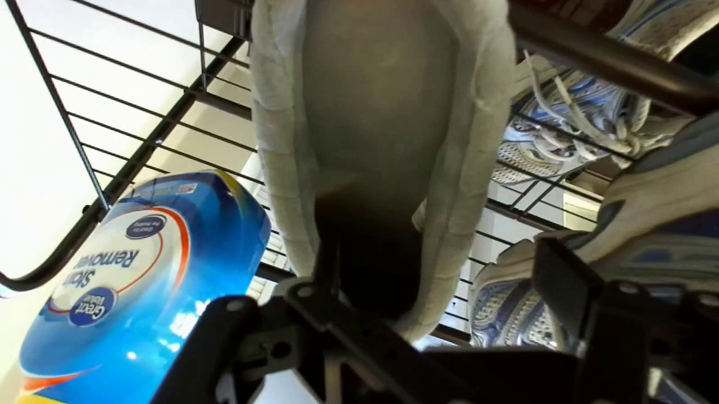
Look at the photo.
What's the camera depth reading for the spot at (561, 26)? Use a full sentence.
The distance from the camera to the spot at (561, 26) is 148 millimeters.
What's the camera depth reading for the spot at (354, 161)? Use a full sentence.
The distance from the camera to the spot at (354, 161) is 166 millimeters.
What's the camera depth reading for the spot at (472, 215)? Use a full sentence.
The distance from the camera to the spot at (472, 215) is 151 millimeters.
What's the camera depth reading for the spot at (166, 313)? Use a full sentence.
The distance from the camera to the spot at (166, 313) is 216 millimeters.
